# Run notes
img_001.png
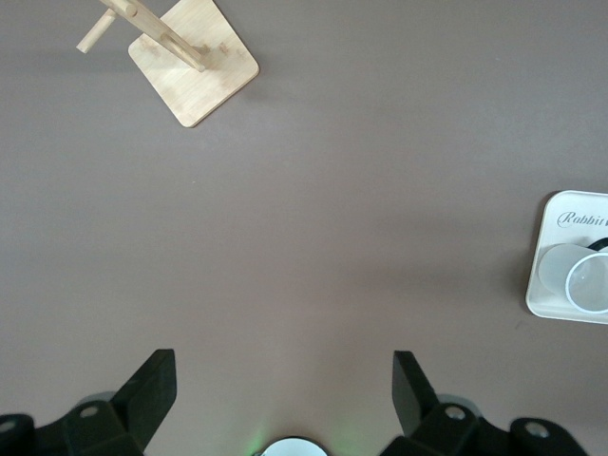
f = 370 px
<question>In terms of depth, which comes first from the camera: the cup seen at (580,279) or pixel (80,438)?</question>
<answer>Pixel (80,438)</answer>
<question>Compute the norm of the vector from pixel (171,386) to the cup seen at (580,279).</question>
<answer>About 710 mm</answer>
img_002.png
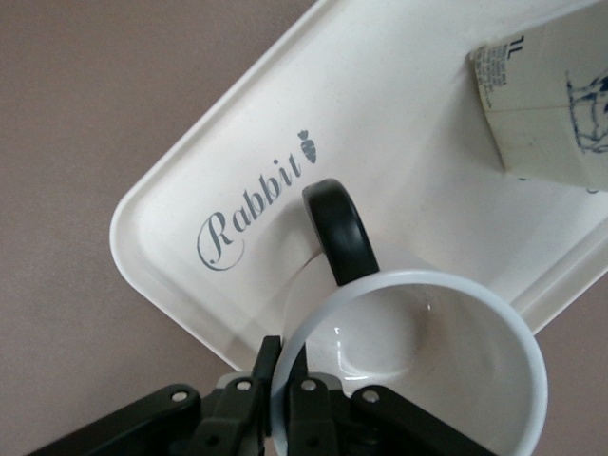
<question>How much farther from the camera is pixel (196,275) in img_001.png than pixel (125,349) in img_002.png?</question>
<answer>466 mm</answer>
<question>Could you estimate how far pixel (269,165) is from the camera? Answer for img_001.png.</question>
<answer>About 627 mm</answer>
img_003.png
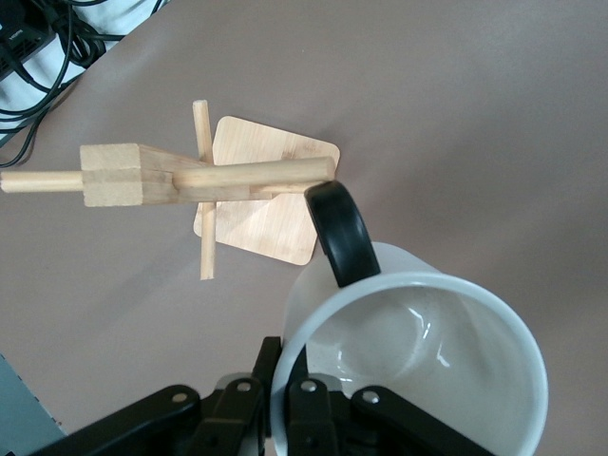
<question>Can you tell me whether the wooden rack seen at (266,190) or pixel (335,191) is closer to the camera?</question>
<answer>Pixel (335,191)</answer>
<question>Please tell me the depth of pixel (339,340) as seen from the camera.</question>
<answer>About 209 mm</answer>
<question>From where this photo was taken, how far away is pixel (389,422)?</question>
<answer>About 100 mm</answer>
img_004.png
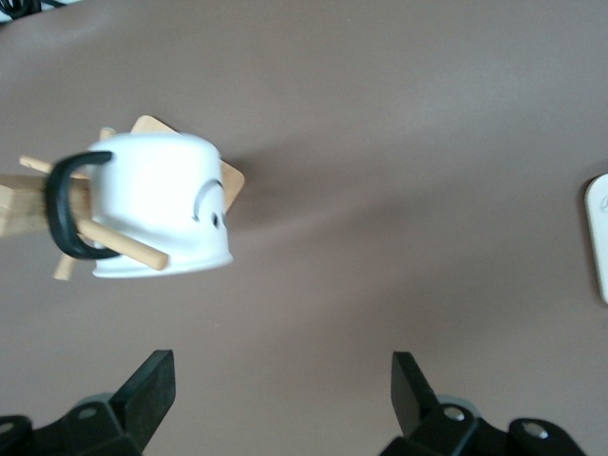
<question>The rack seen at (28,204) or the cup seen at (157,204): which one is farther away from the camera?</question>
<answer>The cup</answer>
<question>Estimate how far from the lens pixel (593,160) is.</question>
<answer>About 568 mm</answer>
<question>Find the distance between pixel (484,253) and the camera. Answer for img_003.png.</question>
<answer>About 476 mm</answer>
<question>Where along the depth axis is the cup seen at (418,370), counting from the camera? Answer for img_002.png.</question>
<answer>About 197 mm</answer>
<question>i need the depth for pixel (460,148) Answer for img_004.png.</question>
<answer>About 544 mm</answer>
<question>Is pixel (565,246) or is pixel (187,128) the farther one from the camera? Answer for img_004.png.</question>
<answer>Pixel (565,246)</answer>
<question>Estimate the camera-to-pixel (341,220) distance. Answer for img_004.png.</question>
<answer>About 539 mm</answer>
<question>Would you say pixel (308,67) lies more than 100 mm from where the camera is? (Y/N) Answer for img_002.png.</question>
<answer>Y</answer>
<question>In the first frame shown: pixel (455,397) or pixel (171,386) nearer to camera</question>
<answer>Pixel (171,386)</answer>
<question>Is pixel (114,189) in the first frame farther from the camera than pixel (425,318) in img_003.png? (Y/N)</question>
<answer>Y</answer>
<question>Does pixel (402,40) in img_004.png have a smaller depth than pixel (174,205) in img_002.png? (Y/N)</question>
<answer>N</answer>
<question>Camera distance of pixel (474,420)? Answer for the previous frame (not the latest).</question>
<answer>About 158 mm</answer>
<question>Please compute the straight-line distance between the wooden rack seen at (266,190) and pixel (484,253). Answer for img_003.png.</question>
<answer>About 379 mm</answer>
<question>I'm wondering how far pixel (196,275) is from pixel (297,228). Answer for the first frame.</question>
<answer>About 206 mm</answer>
